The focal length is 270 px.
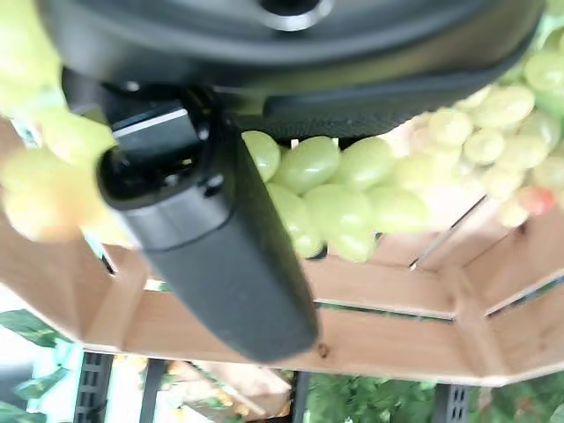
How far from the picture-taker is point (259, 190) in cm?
6.1

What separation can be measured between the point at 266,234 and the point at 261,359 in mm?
47

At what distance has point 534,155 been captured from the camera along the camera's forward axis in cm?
15.0

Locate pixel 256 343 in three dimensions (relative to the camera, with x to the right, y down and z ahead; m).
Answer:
(-0.007, 0.036, 0.079)

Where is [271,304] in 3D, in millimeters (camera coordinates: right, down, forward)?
(-2, 21, 70)

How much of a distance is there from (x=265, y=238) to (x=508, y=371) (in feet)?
1.138

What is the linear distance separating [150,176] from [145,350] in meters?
0.258

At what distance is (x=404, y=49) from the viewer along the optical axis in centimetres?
4.6

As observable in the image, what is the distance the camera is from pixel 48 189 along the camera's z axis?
0.068 metres

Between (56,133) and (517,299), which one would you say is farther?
(517,299)

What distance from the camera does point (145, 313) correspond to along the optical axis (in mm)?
271

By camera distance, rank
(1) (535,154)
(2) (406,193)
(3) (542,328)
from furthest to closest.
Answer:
(3) (542,328)
(1) (535,154)
(2) (406,193)

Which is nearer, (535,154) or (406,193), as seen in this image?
(406,193)

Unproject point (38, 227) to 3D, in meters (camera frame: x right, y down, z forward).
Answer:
(-0.062, 0.001, 0.068)

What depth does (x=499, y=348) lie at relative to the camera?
0.281 m

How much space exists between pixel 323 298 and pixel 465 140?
0.689 ft

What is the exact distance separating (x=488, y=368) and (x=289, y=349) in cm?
30.5

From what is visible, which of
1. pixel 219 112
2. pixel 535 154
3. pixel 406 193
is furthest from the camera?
pixel 535 154

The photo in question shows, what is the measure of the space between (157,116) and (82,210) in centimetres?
4.0

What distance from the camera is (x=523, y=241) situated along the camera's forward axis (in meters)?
0.268

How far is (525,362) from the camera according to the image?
0.254 m

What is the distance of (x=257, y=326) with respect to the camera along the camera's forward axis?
0.074 meters

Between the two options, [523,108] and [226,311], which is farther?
[523,108]
